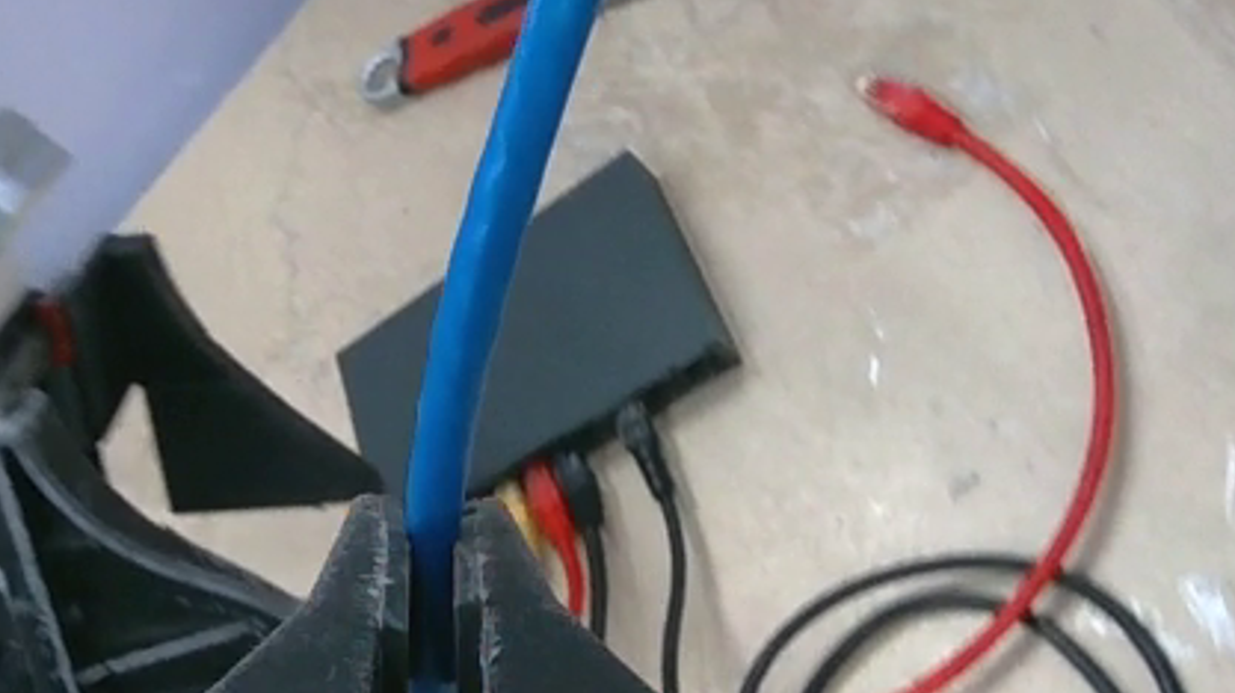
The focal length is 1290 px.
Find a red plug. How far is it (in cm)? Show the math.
Pixel: (910, 108)
Opposite edges: (866, 78), (962, 142)
Span in the image = √((962 − 866)² + (142 − 78)²) = 115 px
True span ≈ 4.3 cm
Depth = focal length × true span ÷ span in the image = 1290 × 4.3 ÷ 115 = 48.2 cm
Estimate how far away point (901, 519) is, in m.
0.418
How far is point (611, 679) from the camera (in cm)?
9.1
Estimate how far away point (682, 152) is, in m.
0.527
